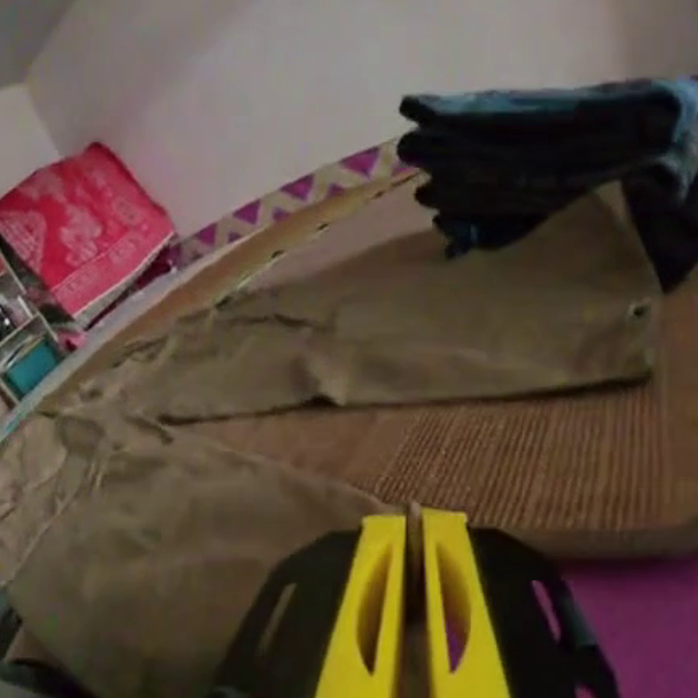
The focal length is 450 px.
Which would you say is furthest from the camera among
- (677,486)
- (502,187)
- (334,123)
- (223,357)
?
(334,123)

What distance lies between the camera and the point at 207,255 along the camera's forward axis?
3.164 m

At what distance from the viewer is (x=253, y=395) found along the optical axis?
0.570m

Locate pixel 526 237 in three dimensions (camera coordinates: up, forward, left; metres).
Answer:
(0.143, 0.535, -0.203)

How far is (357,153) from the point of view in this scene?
2358 millimetres

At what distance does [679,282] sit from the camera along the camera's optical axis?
0.395 m

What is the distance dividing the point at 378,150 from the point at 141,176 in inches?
72.67

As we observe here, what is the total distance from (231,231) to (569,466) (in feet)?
9.978

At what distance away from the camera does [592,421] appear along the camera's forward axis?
28.8 cm

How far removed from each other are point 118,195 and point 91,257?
0.495 meters

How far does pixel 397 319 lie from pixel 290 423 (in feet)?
0.620

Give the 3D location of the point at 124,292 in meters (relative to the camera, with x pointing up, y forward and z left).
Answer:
(0.468, 3.100, 1.531)

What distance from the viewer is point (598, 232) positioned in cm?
44.2

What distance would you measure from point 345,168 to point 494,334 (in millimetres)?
2191

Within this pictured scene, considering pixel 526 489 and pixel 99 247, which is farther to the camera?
pixel 99 247

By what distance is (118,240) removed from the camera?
3057mm

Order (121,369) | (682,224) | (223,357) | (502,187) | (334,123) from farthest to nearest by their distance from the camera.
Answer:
1. (334,123)
2. (121,369)
3. (223,357)
4. (502,187)
5. (682,224)

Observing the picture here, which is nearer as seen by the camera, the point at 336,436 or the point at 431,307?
the point at 336,436

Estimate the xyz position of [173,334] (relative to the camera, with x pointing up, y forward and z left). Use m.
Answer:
(0.051, 1.057, 0.403)

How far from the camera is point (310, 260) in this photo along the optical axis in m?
1.119

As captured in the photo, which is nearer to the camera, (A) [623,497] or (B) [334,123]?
(A) [623,497]

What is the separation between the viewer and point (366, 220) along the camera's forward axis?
1.319m

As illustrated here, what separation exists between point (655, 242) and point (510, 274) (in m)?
0.174
